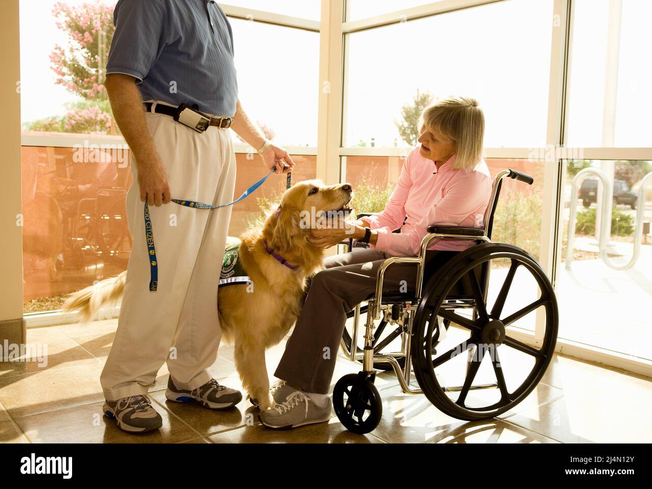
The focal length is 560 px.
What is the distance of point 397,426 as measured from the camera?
6.80 ft

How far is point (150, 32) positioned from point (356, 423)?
1.48 m

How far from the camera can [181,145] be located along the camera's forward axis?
196 centimetres

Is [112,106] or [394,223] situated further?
[394,223]

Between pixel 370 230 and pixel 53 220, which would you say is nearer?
pixel 370 230

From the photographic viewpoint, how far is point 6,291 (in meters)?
2.61

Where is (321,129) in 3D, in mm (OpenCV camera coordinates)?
(-30, -837, 4090)

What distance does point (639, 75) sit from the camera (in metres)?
2.76

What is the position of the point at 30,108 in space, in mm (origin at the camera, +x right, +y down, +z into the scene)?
(-1694, -781, 3234)

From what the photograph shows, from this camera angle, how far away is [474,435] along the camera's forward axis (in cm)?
200

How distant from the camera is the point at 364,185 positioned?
3.99 metres

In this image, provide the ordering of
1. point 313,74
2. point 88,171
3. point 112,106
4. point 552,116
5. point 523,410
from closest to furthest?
1. point 112,106
2. point 523,410
3. point 552,116
4. point 88,171
5. point 313,74

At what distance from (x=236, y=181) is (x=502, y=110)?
1.88m

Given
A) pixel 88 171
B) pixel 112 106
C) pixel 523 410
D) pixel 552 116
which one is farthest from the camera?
pixel 88 171

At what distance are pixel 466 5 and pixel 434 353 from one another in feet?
6.55

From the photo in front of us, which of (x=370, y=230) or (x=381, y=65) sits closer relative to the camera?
(x=370, y=230)

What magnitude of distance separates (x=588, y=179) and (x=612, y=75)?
1.72 feet

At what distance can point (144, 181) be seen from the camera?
6.08ft

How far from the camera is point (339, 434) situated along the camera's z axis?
6.54 ft

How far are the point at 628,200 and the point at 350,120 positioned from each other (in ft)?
6.34

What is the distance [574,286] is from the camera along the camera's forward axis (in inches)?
123

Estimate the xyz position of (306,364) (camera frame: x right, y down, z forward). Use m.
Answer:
(-0.07, 0.42, 1.96)
